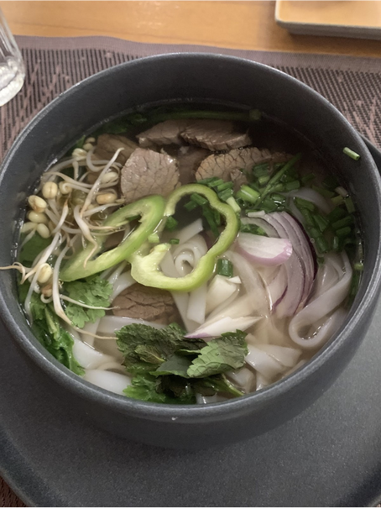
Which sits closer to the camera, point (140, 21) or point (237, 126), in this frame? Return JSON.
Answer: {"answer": "point (237, 126)"}
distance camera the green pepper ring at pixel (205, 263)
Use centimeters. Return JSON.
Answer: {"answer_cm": 33.5}
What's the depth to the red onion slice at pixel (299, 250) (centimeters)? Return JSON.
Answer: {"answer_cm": 33.4}
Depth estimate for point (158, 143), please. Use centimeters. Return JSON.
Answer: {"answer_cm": 37.2}
